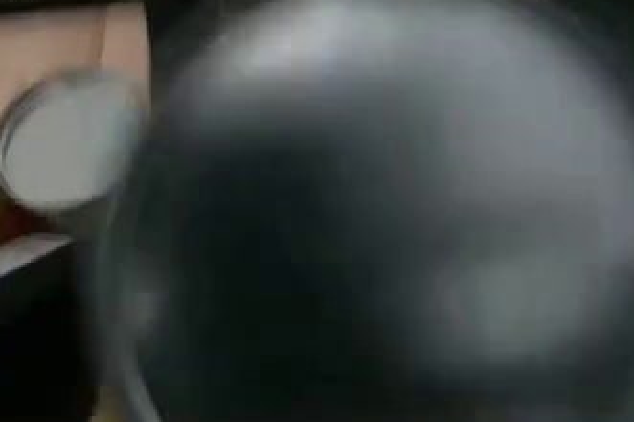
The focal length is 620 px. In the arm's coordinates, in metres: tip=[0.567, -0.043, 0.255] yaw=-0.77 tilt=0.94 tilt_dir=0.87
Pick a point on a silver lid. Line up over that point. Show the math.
Silver lid: at (416, 225)
Where the gripper would land: (353, 262)
Offset right in the picture: about 0.008 m
Offset up in the picture: about -0.012 m, ignoring height (the point only appears above the landing spot because of the viewpoint)
Picture right, in the arm's axes = (cos(yaw), sin(yaw)) = (cos(-0.77), sin(-0.77)) = (0.718, -0.696)
Picture up, in the arm's axes = (-sin(yaw), cos(yaw)) = (0.696, 0.718)
Move = offset right * picture right + offset up * picture up = 0.008 * (0.718, -0.696) + (-0.012) * (0.696, 0.718) = (-0.003, -0.014) m
Goal = tip + move = (0.567, -0.043) + (-0.003, -0.014) = (0.564, -0.057) m
Distance to move = sqrt((-0.003)^2 + (-0.014)^2) = 0.014 m
Lined up before moving (within 0.02 m)? 0.014 < 0.02, so yes
